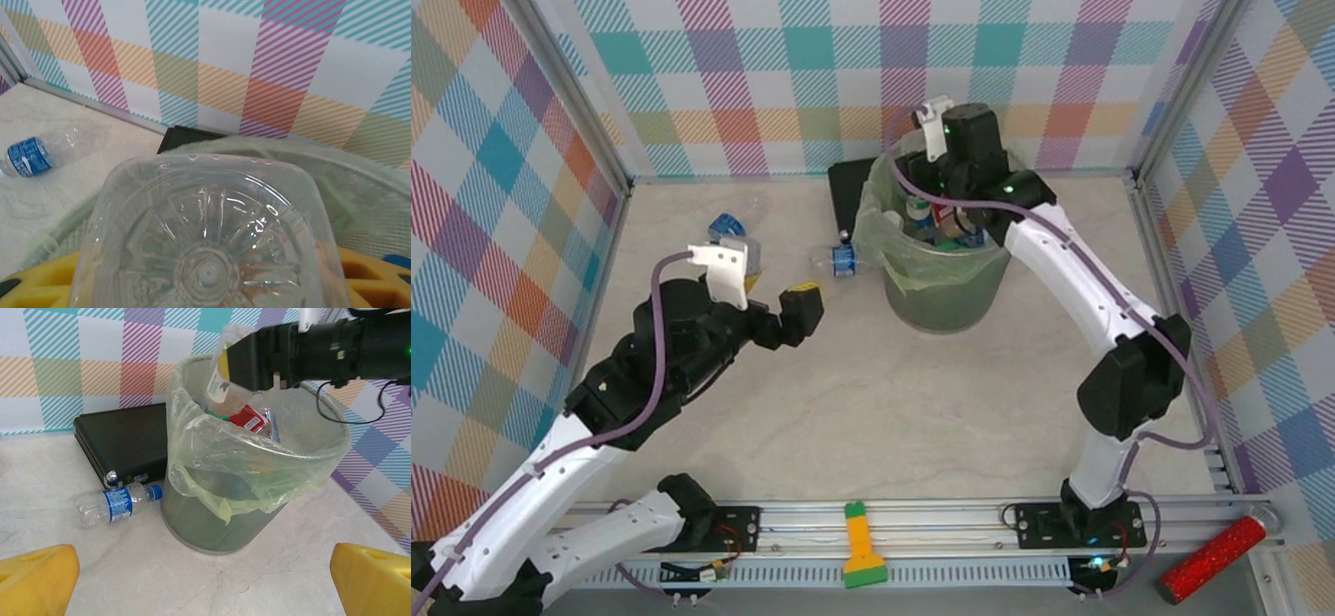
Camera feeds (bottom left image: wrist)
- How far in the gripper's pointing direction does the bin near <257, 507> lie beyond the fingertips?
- 20.0 cm ahead.
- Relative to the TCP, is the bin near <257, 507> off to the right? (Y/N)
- Y
